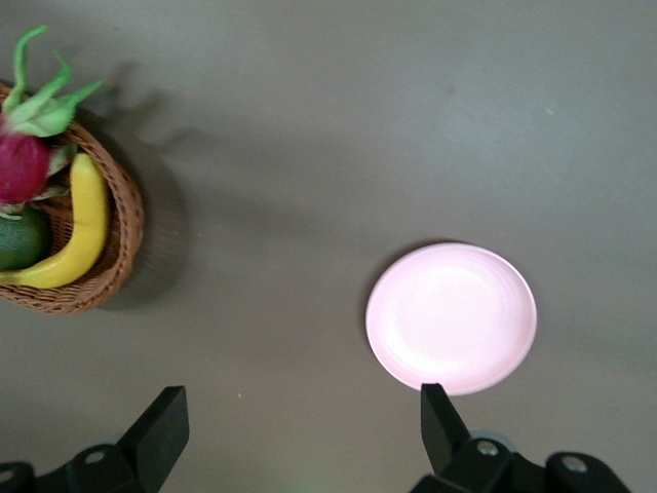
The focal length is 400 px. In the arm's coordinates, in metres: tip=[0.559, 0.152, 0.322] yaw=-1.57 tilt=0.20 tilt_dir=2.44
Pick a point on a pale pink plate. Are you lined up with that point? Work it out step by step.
Pale pink plate: pixel (451, 315)
Going straight down, the gripper lands at: (354, 225)
Gap right in the image ≈ 0.118 m
Gap up in the image ≈ -0.110 m
Image right, in the arm's axes = (cos(yaw), sin(yaw)) = (cos(-1.57), sin(-1.57)) = (0.001, -1.000)
Image up, in the arm's axes = (-sin(yaw), cos(yaw)) = (1.000, 0.001)
Move = gap right · image right + gap up · image up = 0.118 · (0.001, -1.000) + (-0.110) · (1.000, 0.001) = (-0.110, -0.118) m
New position = tip + move = (0.559, 0.152) + (-0.110, -0.118) = (0.449, 0.034) m
Distance to move = √((-0.110)² + (-0.118)²) = 0.161 m
Lined up (within 0.02 m)? 0.161 ≥ 0.02, so no
